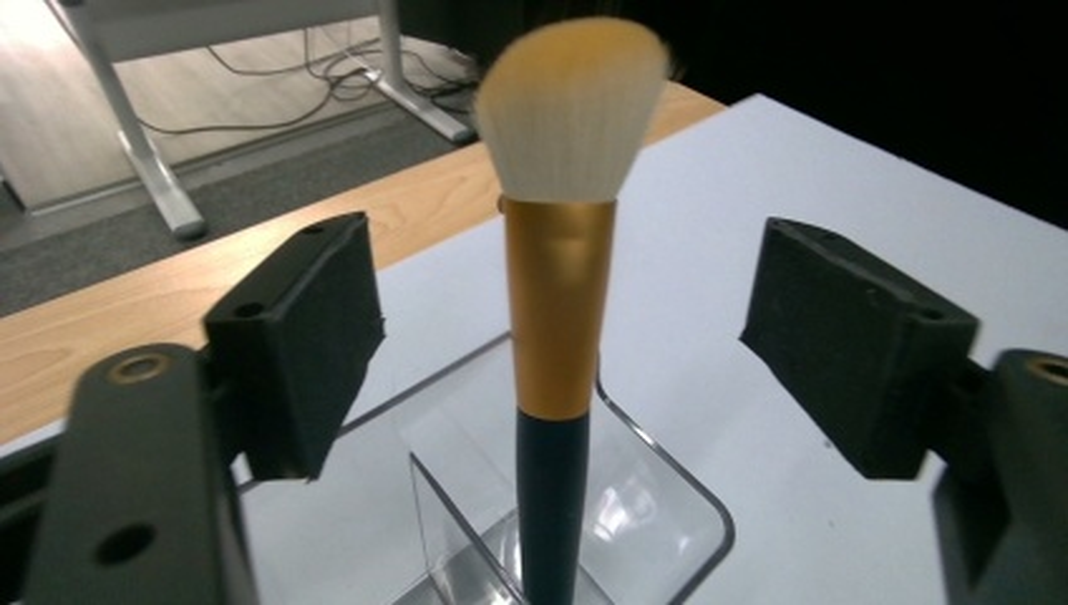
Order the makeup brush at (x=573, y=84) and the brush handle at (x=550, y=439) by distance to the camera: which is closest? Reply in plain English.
The makeup brush at (x=573, y=84) and the brush handle at (x=550, y=439) differ in depth, and the closer of them is the makeup brush.
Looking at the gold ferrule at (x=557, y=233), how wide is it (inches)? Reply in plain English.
The breadth of the gold ferrule at (x=557, y=233) is about 0.7 inches.
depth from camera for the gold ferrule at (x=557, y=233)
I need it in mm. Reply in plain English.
The gold ferrule at (x=557, y=233) appears at a camera distance of 100 millimeters.
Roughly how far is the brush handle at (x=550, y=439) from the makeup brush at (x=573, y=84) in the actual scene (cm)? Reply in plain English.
The 3D distance between the brush handle at (x=550, y=439) and the makeup brush at (x=573, y=84) comes to 7.1 centimeters.
